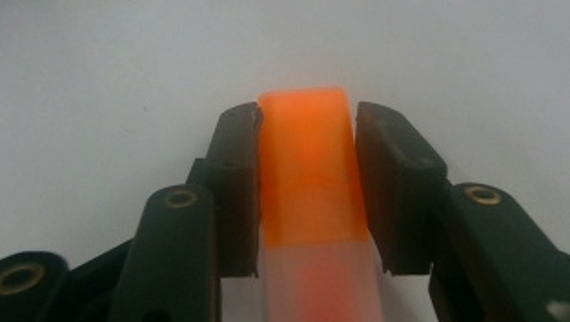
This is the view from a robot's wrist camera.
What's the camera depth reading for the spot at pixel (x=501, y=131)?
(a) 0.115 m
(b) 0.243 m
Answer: a
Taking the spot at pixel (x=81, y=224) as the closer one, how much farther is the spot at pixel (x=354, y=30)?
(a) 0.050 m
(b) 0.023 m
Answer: b
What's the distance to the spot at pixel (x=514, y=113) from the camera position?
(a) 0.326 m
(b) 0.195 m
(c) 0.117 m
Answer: c
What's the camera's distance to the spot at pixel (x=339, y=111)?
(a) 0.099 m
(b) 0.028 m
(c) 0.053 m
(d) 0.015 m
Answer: a
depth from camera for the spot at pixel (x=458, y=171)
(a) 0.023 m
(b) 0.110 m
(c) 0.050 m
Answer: b
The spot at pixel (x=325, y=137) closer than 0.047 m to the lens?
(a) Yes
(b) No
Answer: b
